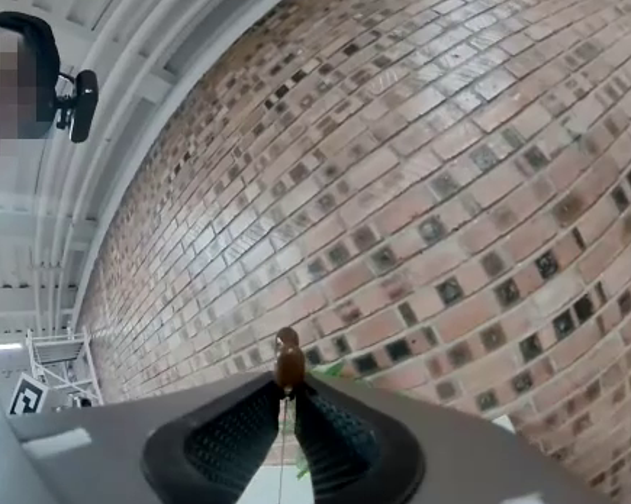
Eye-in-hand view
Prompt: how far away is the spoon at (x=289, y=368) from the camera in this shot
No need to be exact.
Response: About 9 centimeters.

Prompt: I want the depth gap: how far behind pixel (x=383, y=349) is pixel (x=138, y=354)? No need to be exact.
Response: Roughly 46 centimeters farther from the camera.

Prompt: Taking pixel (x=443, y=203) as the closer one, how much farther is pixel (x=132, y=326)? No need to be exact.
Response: About 52 centimeters.

